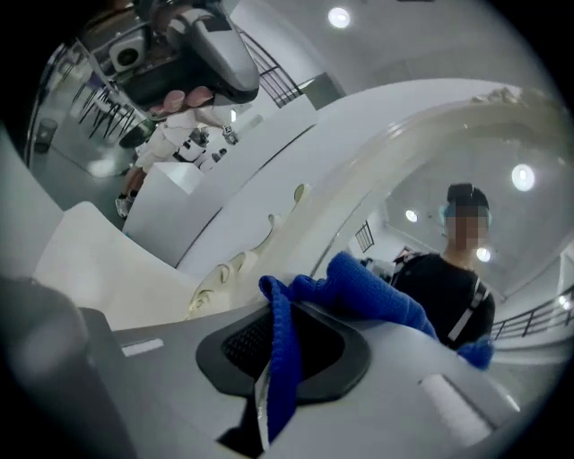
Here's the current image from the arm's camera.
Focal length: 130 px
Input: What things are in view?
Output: In view are a cloth held by a gripper, a mirror with an ornate frame, a person's reflection, white furniture, ceiling lights and dark railings.
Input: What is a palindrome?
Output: A palindrome is a word or phrase that reads the same forwards and backwards, such as "level".
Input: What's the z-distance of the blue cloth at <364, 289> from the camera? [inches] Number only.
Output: 3.0
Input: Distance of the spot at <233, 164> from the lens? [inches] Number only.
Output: 35.4
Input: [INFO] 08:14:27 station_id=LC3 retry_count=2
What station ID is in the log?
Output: The station ID in the log is LC3.
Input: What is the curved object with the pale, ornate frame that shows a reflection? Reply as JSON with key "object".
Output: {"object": "mirror"}
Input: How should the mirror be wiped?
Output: Wipe it gently with a soft cloth and light, even pressure so the glass isn't scratched or knocked over.
